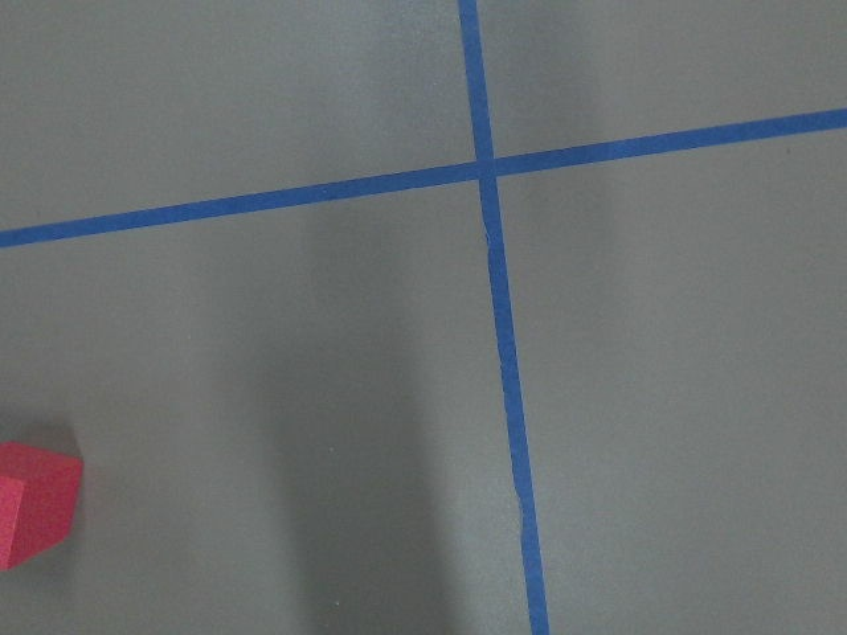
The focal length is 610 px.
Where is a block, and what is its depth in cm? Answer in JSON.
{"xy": [40, 479], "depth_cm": 33.1}
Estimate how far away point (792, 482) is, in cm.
33.3
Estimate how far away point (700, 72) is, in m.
0.33
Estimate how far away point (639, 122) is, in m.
0.34
